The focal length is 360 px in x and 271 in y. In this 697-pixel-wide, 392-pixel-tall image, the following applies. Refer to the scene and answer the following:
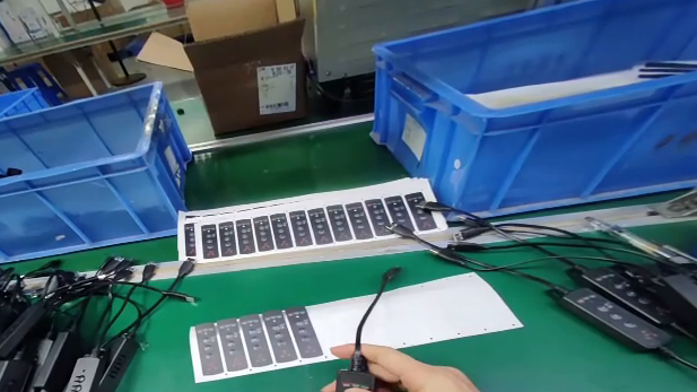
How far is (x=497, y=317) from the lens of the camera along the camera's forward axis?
1.180 feet

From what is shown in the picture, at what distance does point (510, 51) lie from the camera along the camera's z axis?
72.2 centimetres

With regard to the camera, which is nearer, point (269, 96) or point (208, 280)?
point (208, 280)

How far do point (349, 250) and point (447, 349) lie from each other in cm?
17.7

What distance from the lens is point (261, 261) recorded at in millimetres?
430

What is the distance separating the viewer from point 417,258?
429 millimetres

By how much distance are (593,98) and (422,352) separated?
32.8 cm

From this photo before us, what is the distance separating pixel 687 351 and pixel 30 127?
0.96 metres

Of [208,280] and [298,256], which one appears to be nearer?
[208,280]

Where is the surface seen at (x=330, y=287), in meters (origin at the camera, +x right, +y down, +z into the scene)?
(-0.014, 0.128, 0.386)

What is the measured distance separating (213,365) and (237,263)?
0.17m

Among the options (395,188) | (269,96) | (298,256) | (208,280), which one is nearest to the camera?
(208,280)

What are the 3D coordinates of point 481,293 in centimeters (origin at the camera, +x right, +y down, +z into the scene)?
(12.8, 12.7, 38.1)

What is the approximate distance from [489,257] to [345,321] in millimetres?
186

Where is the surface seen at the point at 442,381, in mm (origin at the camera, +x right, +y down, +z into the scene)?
(60, 146, 210)

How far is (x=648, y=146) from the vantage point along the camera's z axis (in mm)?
506

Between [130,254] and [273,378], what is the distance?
0.39 m

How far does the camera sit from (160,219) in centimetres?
47.9

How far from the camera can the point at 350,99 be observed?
89.1 cm

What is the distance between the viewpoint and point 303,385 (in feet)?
0.91

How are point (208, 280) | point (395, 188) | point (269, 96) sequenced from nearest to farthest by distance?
point (208, 280), point (395, 188), point (269, 96)

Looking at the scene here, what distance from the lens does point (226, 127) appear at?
81.3 centimetres
